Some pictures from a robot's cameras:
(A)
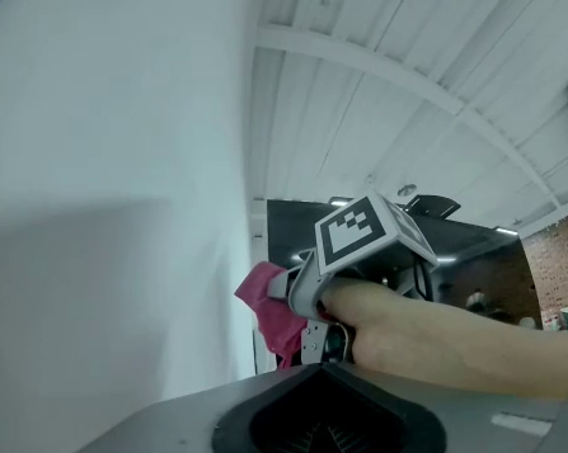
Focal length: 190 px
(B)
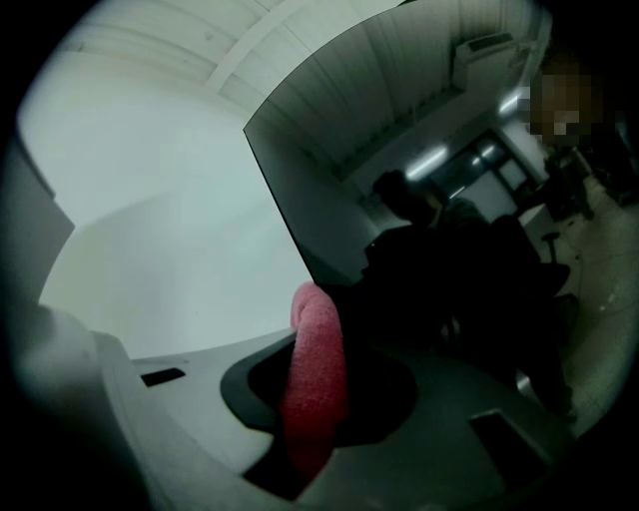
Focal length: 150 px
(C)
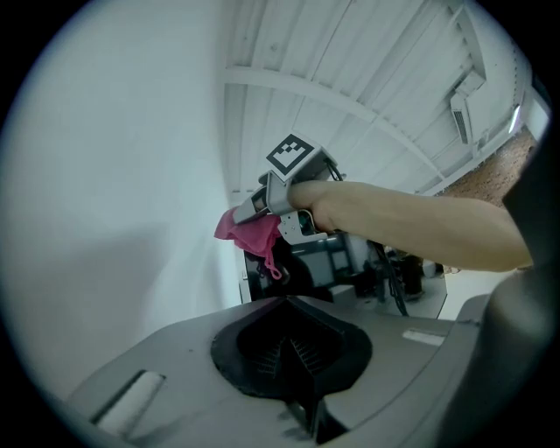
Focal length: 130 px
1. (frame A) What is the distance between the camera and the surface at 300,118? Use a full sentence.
The surface at 300,118 is at a depth of 1.4 m.
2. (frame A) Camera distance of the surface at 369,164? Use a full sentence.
The surface at 369,164 lies at roughly 1.8 m from the camera.
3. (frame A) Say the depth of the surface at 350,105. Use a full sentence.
The camera's distance to the surface at 350,105 comes out to 1.3 m.
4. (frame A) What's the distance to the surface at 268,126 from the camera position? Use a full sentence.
As far as I can tell, the surface at 268,126 is 1.5 m from the camera.
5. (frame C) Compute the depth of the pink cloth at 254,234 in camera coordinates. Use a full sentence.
Looking through the camera, the pink cloth at 254,234 is about 0.2 m away.
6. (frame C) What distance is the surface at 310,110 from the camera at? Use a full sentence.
Relative to the camera, the surface at 310,110 sits at a depth of 1.0 m.
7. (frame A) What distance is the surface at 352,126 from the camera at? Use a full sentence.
The z-distance from the camera to the surface at 352,126 is 1.4 m.
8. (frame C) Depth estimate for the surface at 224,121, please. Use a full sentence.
The camera sees the surface at 224,121 at a depth of 1.0 m.
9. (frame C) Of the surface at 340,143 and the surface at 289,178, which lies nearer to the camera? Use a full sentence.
Out of the surface at 340,143 and the surface at 289,178, closest to the camera is the surface at 289,178.
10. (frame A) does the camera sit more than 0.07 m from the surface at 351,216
yes
